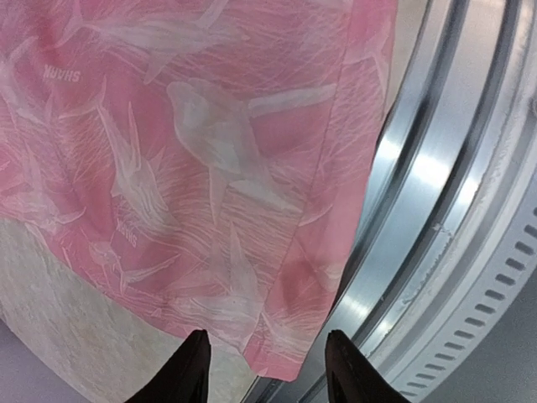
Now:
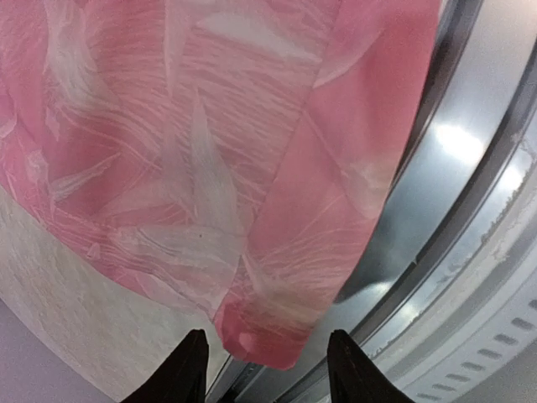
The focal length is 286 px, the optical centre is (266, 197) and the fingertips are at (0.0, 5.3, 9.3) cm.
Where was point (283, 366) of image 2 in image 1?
[289, 378]
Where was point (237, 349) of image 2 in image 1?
[260, 369]
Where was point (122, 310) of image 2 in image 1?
[170, 347]
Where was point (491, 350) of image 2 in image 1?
[445, 354]
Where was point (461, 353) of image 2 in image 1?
[424, 356]
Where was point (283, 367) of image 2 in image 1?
[289, 379]
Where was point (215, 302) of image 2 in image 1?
[243, 341]
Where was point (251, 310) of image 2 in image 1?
[268, 344]
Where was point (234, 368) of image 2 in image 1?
[261, 384]
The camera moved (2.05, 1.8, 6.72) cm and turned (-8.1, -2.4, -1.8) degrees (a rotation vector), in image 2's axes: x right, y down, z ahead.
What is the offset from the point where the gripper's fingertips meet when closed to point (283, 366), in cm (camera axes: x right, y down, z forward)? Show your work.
Same point in image 1: (289, 378)
Lens distortion: too large to triangulate
Depth: about 11.1 cm
Right of the camera: about 0.7 cm
Down from the camera: about 7.5 cm
From the fingertips = (right, down, depth) - fingertips = (0.7, 7.5, 11.1) - (0.0, 5.3, 9.3) = (0.7, 2.2, 1.8) cm
Between the fingers? no
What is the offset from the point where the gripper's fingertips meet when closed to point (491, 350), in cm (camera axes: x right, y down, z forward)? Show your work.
Same point in image 1: (445, 354)
Lens distortion: too large to triangulate
Depth: about 9.4 cm
Right of the camera: about 10.9 cm
Down from the camera: about 7.4 cm
From the fingertips = (right, down, depth) - fingertips = (10.9, 7.4, 9.4) - (0.0, 5.3, 9.3) = (10.9, 2.1, 0.1) cm
Between the fingers? no
